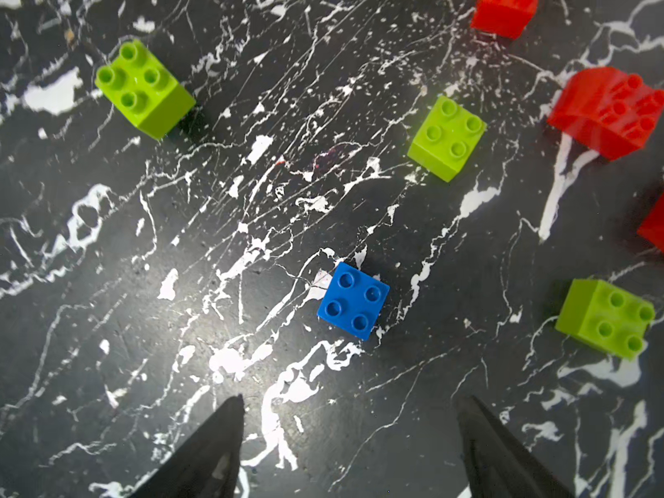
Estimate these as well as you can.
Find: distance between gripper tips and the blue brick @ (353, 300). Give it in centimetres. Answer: Around 6.5 centimetres.
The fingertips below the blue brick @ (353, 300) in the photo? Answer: Yes.
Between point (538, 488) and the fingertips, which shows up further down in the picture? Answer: Point (538, 488).
